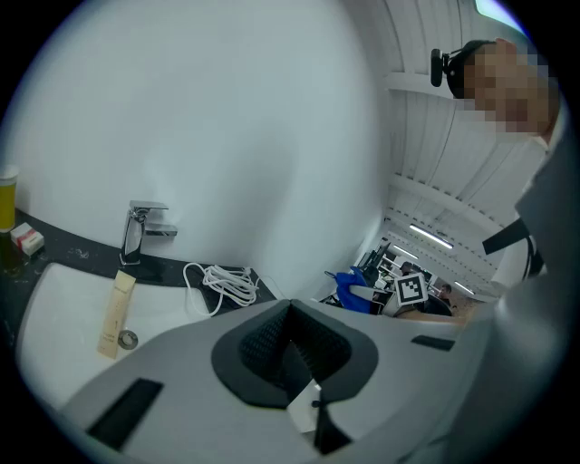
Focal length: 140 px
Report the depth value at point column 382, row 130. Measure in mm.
Its depth is about 1467 mm.
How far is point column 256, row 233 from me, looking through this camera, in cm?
The camera is 85.7 cm from point column 256, row 233.
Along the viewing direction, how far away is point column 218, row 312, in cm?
44.9 cm.
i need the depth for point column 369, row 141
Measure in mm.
The depth is 1346 mm.
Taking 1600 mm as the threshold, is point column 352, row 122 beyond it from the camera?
no
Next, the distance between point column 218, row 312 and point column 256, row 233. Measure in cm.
It comes to 51.2 cm.
